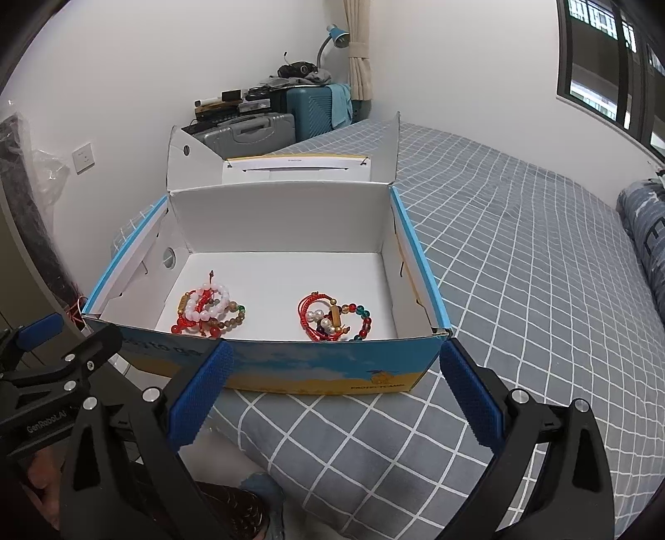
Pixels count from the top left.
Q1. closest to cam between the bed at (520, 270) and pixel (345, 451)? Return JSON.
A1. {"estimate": "pixel (345, 451)"}

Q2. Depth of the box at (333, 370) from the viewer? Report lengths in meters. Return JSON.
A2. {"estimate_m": 0.193}

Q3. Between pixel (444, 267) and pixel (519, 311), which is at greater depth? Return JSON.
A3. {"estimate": "pixel (444, 267)"}

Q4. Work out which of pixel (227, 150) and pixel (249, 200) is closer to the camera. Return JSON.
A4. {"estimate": "pixel (249, 200)"}

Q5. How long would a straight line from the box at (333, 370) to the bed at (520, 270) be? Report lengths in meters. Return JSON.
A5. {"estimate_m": 0.413}

